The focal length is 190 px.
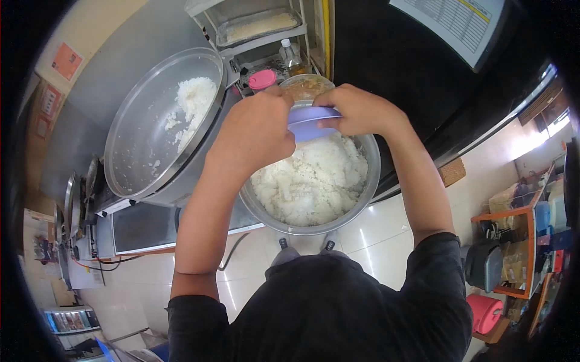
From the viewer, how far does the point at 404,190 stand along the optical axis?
27.1 cm

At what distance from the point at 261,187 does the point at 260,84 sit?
402 mm

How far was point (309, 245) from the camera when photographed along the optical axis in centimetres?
144.4

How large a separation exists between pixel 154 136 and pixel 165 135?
5.3 centimetres

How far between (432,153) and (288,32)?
1028 mm

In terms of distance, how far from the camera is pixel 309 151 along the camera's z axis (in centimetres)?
44.0

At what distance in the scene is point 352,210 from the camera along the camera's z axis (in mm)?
389

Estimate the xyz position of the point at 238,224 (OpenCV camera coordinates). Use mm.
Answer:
(-209, 154, 656)

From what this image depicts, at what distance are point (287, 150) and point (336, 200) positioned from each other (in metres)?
0.290

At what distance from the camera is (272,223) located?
0.394m

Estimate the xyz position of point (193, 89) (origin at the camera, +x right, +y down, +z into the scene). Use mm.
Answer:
(-358, -331, 523)

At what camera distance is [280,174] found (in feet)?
1.555

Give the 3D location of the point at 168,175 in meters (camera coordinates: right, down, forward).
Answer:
(-0.251, -0.017, 0.305)

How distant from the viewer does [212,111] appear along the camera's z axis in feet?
1.071

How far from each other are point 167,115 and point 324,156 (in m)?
0.647

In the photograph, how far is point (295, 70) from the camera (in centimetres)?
67.0

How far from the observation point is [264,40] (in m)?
0.524
